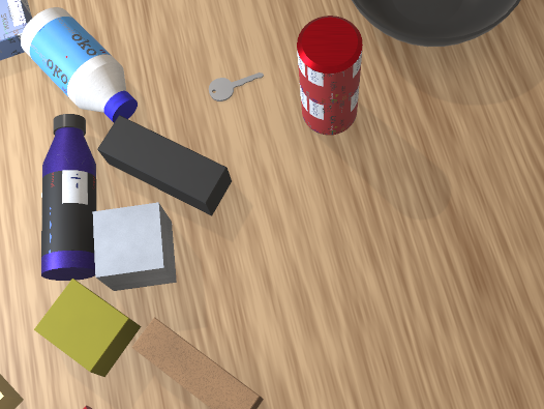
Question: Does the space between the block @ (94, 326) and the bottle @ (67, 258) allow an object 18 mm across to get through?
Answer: No

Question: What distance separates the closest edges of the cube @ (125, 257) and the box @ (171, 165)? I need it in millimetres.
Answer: 21

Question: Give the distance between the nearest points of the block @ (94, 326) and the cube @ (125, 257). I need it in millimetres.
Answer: 11

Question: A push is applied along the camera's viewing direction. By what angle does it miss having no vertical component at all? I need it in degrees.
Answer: 72

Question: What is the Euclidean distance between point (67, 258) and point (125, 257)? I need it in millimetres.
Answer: 54

